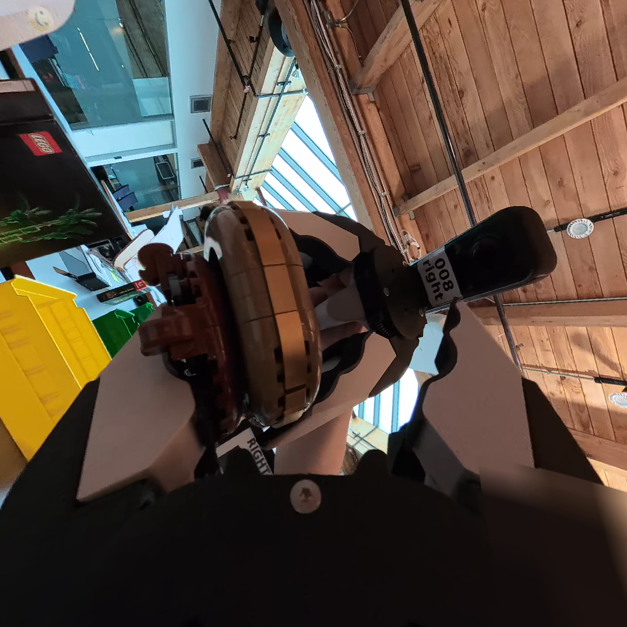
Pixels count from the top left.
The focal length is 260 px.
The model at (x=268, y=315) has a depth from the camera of eight centimetres.
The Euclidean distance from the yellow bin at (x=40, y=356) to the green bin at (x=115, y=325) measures forty-one centimetres.
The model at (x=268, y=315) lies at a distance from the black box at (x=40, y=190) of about forty-two centimetres.
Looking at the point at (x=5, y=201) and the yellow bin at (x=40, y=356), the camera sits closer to the point at (x=5, y=201).
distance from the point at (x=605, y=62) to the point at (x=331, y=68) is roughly two hundred centimetres
